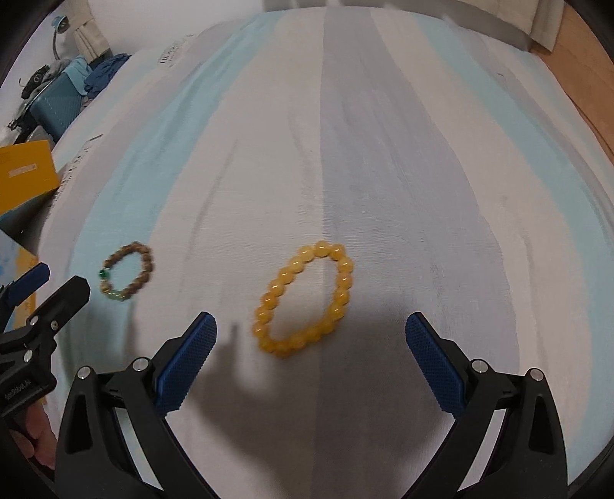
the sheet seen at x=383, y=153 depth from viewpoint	20 centimetres.
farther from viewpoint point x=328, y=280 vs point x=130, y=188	Point x=130, y=188.
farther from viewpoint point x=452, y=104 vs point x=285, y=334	Point x=452, y=104.
